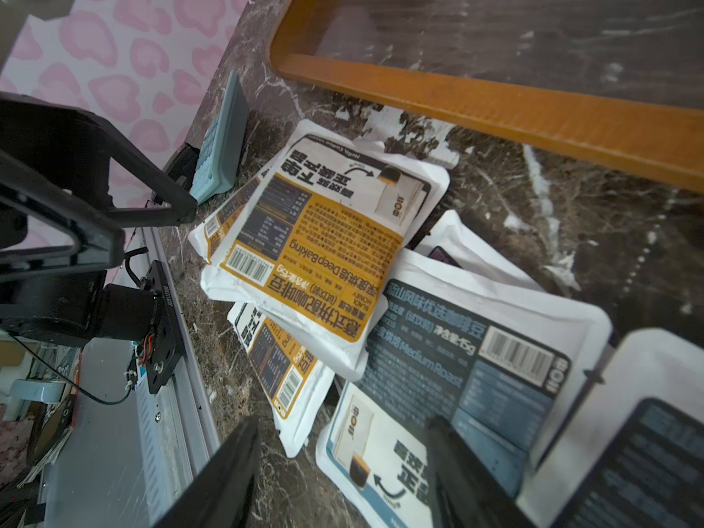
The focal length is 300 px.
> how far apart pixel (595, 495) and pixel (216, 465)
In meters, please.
They're about 0.110 meters apart.
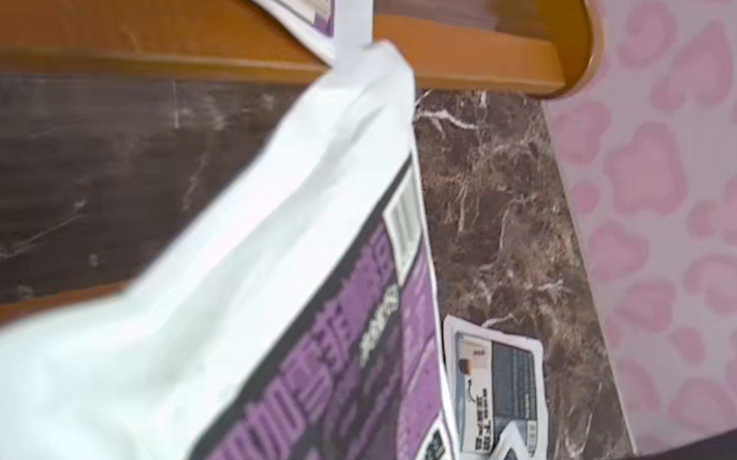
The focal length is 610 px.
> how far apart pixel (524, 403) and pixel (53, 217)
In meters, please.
They're about 0.353 meters apart.
